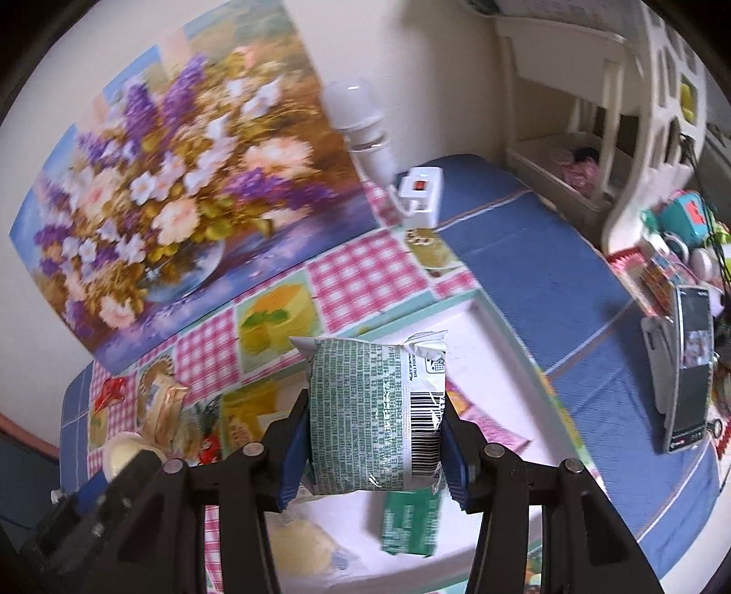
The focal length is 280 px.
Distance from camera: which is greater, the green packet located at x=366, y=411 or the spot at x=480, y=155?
The spot at x=480, y=155.
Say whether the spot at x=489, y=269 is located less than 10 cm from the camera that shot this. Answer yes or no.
No.
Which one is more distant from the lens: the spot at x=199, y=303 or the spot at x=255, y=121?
The spot at x=199, y=303.
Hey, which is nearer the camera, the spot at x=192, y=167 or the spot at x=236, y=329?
The spot at x=192, y=167.
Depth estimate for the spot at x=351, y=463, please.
9.5 cm.
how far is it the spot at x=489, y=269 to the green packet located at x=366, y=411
25.6 cm.
